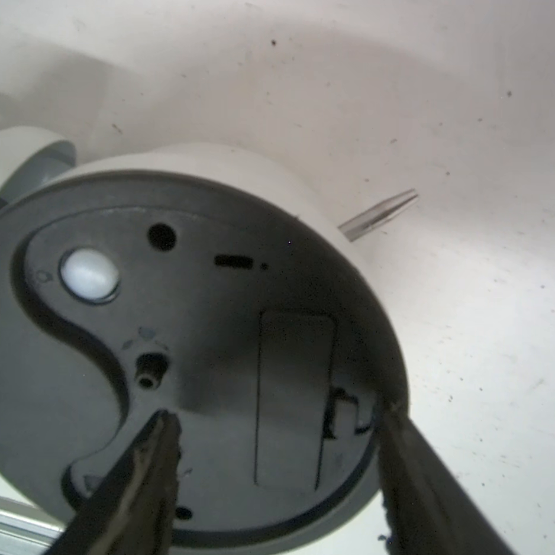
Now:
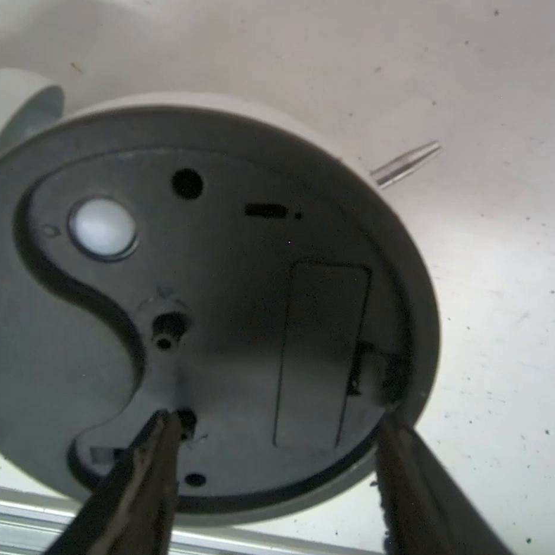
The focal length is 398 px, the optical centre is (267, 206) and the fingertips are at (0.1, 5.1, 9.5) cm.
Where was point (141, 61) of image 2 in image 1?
[158, 118]
